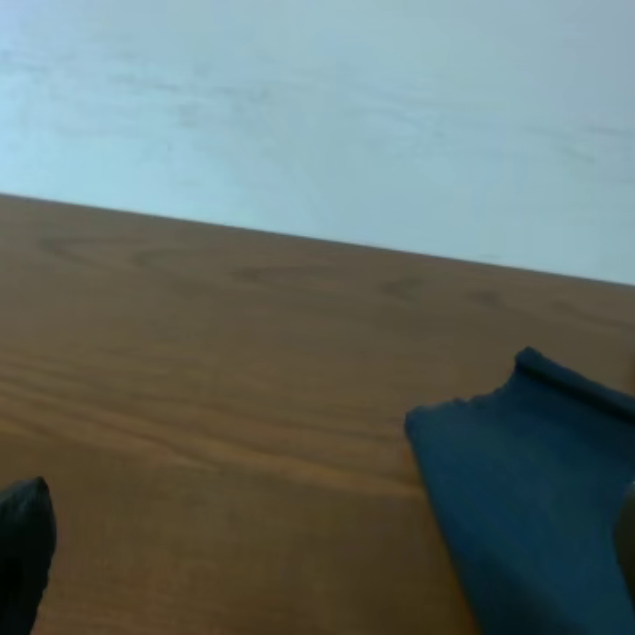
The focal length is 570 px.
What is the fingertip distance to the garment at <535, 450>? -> That's about 11.4 inches.
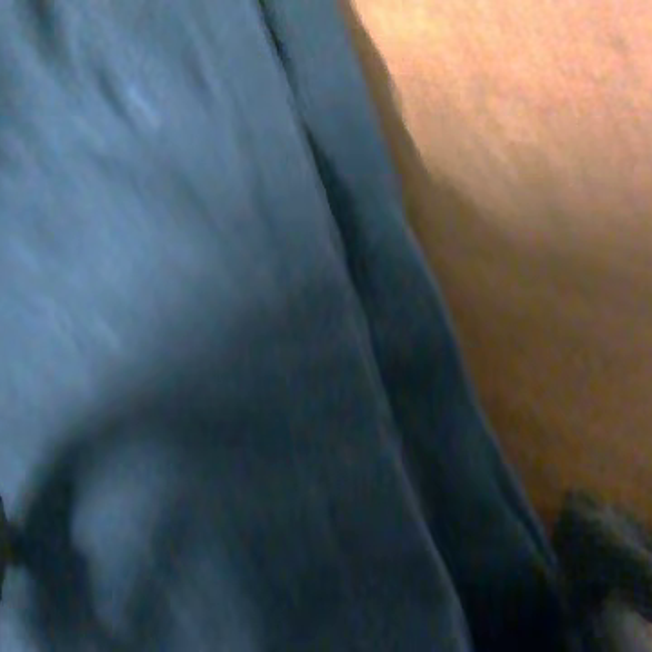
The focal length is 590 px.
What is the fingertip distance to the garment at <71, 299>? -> That's about 2.6 inches.
